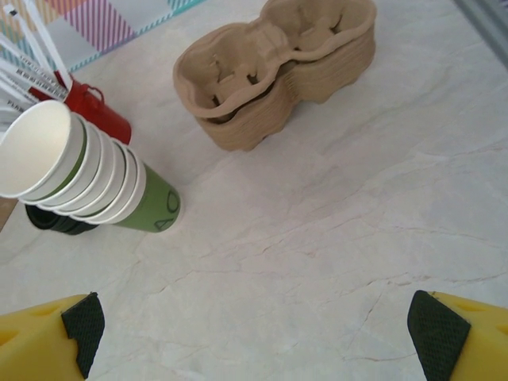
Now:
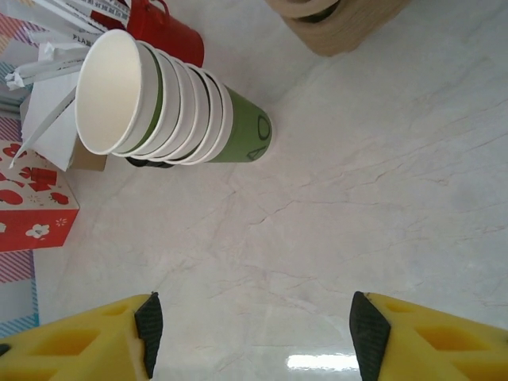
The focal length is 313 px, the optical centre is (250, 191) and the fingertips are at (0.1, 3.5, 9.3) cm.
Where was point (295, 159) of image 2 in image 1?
[198, 233]
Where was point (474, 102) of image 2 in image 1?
[330, 196]
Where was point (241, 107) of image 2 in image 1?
[154, 180]
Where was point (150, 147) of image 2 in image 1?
[61, 198]
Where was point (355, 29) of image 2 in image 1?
[248, 134]
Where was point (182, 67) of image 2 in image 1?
[107, 139]
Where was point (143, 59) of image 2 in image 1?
[74, 124]
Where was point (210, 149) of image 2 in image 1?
[120, 210]
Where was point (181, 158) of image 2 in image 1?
[90, 215]
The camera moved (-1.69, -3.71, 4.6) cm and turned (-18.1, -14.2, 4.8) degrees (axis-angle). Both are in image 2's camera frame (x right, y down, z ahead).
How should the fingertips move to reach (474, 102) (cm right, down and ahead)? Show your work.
In image 1: (330, 196)
Lens distortion: small
Without the rotation = (330, 196) rotated by (18.1, 14.2, -4.8) degrees = (423, 77)
Disparity in x = 423 - 474 = -51 px
Pixels from centre = 423 - 250 = 173 px
Depth = (focal length · move right - pixels from centre · move ahead) / disparity = (313 · (-1.69) - 173 · 4.6) / (-51) = (-528.97 - 795.8) / (-51) = -1324.77 / (-51) = 26.0 cm
Right of the camera ≈ 18.9 cm
Down from the camera ≈ -7.4 cm
From the fingertips = (right, down, depth) - fingertips = (18.9, -7.4, 26.0) - (0.1, 3.5, 9.3) = (18.8, -10.9, 16.7) cm
Between the fingers? no
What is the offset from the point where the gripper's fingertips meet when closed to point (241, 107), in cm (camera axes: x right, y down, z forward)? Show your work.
In image 1: (154, 180)
Lens distortion: small
Without the rotation = (154, 180) rotated by (18.1, 14.2, -4.8) degrees = (227, 84)
Disparity in y = 84 - 107 = -23 px
Pixels from centre = 84 - 191 = -107 px
Depth = (focal length · move down - pixels from centre · move ahead) / disparity = (313 · (-3.71) - (-107) · 4.6) / (-23) = (-1161.23 - (-492.2)) / (-23) = -669.03 / (-23) = 29.1 cm
Right of the camera = (x - centre x) · depth / focal length = (241 - 250) · 29.1 / 313 = -0.8 cm
Down from the camera = (y - centre y) · depth / focal length = (107 - 191) · 29.1 / 313 = -7.8 cm
From the fingertips = (right, down, depth) - fingertips = (-0.8, -7.8, 29.1) - (0.1, 3.5, 9.3) = (-0.9, -11.3, 19.8) cm
Between the fingers? no
